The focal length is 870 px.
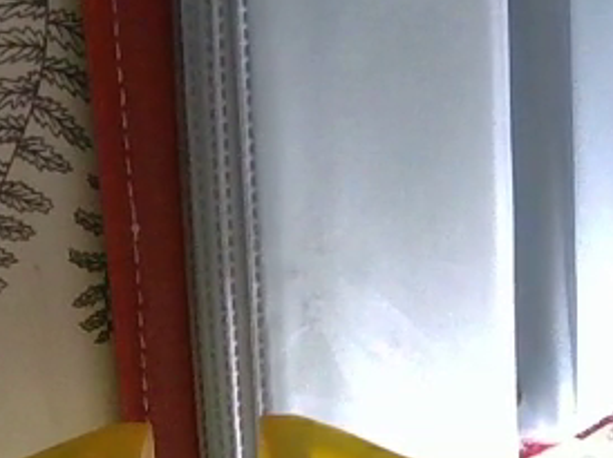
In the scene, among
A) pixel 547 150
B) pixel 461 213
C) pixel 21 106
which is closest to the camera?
pixel 21 106

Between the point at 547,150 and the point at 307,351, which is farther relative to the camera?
the point at 547,150

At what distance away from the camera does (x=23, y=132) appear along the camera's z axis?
0.107 m

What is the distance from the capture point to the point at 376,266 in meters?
0.130

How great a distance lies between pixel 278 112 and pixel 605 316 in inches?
3.78

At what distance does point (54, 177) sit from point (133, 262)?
15 mm

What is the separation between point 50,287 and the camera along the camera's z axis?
0.113 m

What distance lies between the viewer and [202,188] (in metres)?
0.113

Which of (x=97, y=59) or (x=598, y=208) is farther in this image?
(x=598, y=208)

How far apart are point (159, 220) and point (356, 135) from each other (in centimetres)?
3.0

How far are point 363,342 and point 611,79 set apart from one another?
8.0 centimetres

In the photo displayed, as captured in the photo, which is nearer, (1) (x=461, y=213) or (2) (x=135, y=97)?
(2) (x=135, y=97)

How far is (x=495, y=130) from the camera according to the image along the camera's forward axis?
14.5 cm

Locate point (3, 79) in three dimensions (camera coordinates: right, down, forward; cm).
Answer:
(-3.8, -1.9, 10.5)

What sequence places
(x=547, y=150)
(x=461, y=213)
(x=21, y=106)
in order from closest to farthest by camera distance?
(x=21, y=106), (x=461, y=213), (x=547, y=150)

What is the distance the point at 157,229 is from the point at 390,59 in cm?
4.2

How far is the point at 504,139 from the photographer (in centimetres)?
14.8

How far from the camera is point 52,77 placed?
0.109 metres

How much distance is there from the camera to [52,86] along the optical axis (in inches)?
4.29

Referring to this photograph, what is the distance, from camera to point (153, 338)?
0.116 meters

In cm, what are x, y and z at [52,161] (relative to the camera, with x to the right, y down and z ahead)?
(-3.3, -0.9, 11.0)

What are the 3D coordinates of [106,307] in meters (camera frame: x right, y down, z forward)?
(-0.028, 0.011, 0.119)
